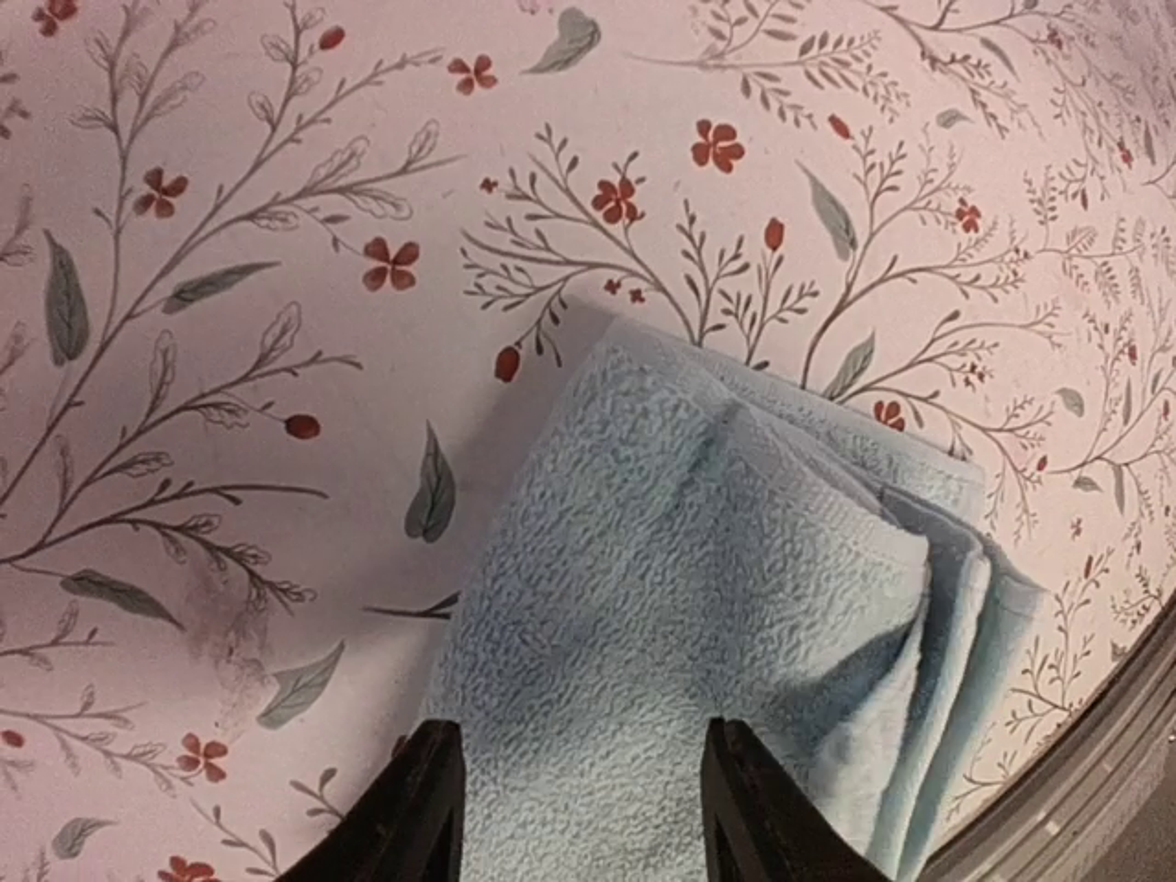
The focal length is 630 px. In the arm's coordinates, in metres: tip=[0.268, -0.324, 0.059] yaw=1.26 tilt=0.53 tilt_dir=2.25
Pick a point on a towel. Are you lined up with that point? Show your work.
Towel: at (717, 546)
Where the gripper would land: (532, 669)
Error right in the picture ≈ 0.039 m
Error up in the picture ≈ 0.026 m
Picture right, in the arm's axes = (cos(yaw), sin(yaw)) = (cos(1.26), sin(1.26)) = (0.306, 0.952)
Picture up, in the arm's axes = (-sin(yaw), cos(yaw)) = (-0.952, 0.306)
Move = error right · picture right + error up · picture up = 0.039 · (0.306, 0.952) + 0.026 · (-0.952, 0.306) = (-0.013, 0.045) m
Goal = tip + move = (0.268, -0.324) + (-0.013, 0.045) = (0.255, -0.279) m
Distance to move = √((-0.013)² + 0.045²) = 0.047 m
Lined up (within 0.02 m)? 0.047 ≥ 0.02, so no
